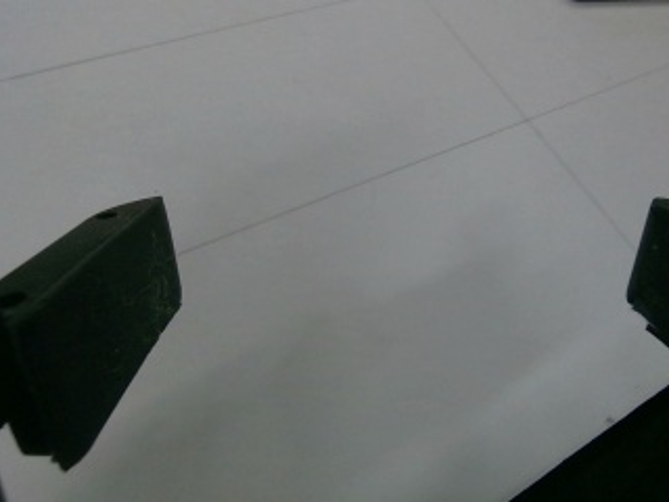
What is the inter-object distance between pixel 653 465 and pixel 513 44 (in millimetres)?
179

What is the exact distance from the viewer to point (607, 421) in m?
0.131

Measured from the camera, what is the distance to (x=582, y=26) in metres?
0.214

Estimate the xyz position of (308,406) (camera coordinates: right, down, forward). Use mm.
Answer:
(-7, 44, 130)

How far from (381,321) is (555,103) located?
128 mm

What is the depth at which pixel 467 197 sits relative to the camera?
0.165 metres

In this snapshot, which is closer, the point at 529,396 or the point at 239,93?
the point at 529,396

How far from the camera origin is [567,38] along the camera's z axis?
209 millimetres

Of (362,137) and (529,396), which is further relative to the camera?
(362,137)

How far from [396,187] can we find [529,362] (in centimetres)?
7.5

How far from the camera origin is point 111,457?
122 millimetres

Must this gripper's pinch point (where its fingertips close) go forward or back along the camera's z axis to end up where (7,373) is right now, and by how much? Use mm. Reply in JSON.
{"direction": "back", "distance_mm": 49}

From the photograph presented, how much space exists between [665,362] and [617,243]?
45mm

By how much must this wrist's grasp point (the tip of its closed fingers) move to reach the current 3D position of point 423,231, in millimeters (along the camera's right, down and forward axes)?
(17, -2, 51)

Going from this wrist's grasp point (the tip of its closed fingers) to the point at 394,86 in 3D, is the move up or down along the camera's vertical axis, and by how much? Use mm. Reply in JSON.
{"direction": "up", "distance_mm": 64}

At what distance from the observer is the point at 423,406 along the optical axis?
131 millimetres

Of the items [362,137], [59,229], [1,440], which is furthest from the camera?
[362,137]

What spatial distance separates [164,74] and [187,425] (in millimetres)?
131

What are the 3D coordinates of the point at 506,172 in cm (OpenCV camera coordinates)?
(6.7, -3.1, 17.1)

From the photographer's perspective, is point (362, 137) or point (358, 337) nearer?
point (358, 337)

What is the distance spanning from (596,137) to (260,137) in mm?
139

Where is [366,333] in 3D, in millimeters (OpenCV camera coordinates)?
(10, 26, 140)

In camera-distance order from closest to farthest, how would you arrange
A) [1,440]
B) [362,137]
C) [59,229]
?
[1,440], [59,229], [362,137]

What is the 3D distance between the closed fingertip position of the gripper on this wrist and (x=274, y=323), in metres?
0.053

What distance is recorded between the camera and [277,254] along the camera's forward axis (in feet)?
0.494

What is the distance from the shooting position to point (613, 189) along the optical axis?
6.74 inches

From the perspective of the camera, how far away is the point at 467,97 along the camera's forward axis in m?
0.188
